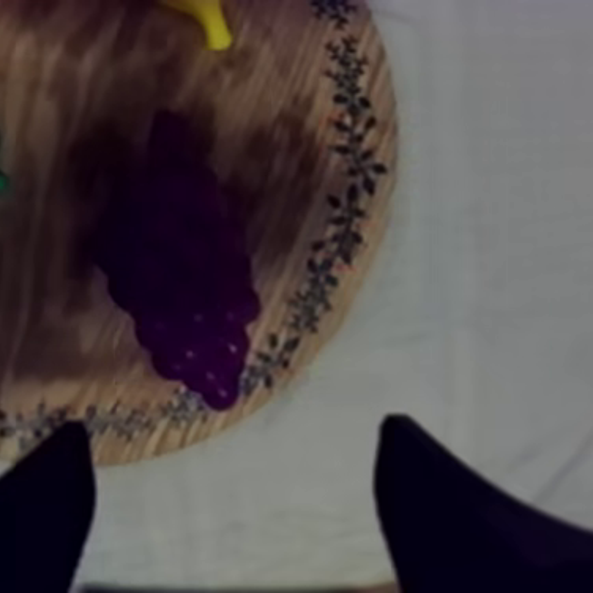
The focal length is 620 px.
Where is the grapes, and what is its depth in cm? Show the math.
Position in the image: (177, 281)
Opposite edges: (116, 303), (240, 234)
Size in the image = sqrt((240 - 116)^2 + (303 - 234)^2) = 142 px
True size: about 5.7 cm
Depth = focal length * true size / size in the image = 620 * 5.7 / 142 = 24.9 cm
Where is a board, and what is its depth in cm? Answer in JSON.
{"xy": [347, 191], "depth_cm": 28.6}
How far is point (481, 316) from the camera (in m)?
0.33
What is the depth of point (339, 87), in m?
0.27
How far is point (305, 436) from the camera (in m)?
0.32
